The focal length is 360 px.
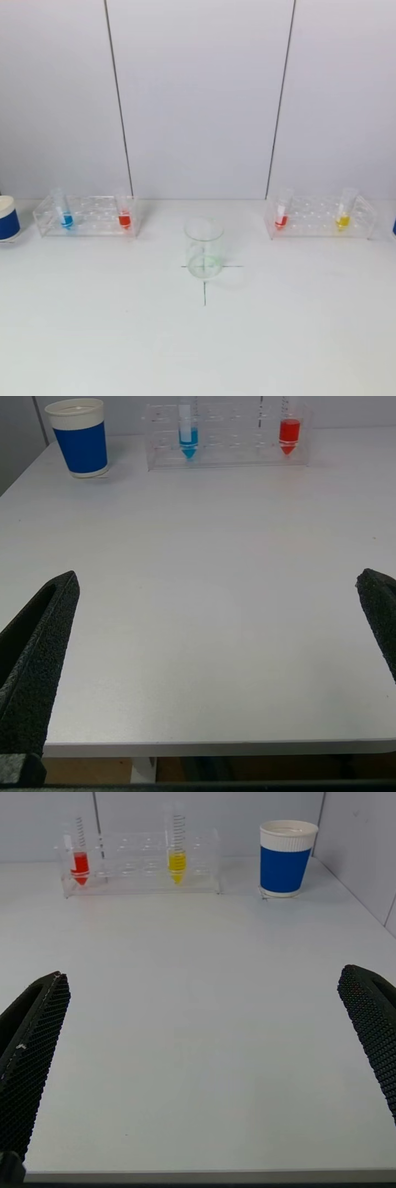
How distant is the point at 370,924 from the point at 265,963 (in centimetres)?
16.7

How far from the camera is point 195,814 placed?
639mm

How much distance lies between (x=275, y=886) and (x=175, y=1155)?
40.7 cm

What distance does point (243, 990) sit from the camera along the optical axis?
0.35 metres

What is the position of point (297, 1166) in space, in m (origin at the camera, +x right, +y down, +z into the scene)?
(0.058, 0.103, 0.211)

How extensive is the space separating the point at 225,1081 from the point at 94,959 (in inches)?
8.27

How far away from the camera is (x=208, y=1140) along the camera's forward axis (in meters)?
0.22

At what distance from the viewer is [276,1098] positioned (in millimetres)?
249

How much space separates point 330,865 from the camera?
61.0cm

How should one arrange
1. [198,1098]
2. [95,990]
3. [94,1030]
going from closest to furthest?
1. [198,1098]
2. [94,1030]
3. [95,990]

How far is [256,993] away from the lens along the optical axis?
344 millimetres

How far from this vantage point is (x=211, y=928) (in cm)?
44.8

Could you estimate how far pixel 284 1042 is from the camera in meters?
0.29

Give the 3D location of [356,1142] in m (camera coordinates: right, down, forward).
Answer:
(0.097, 0.094, 0.224)

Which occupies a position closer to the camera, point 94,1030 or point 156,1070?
point 156,1070

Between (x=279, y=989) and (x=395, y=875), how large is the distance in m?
0.22

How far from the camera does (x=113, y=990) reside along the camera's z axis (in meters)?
0.34

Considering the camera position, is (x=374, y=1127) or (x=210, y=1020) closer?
(x=374, y=1127)

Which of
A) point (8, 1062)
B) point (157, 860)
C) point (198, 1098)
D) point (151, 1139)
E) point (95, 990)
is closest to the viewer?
point (8, 1062)

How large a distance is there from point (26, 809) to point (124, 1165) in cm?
64.1

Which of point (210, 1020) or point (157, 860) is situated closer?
point (210, 1020)

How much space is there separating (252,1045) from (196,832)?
50.0 centimetres

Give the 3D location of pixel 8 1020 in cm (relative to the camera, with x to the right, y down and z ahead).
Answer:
(-5.2, 0.8, 9.5)
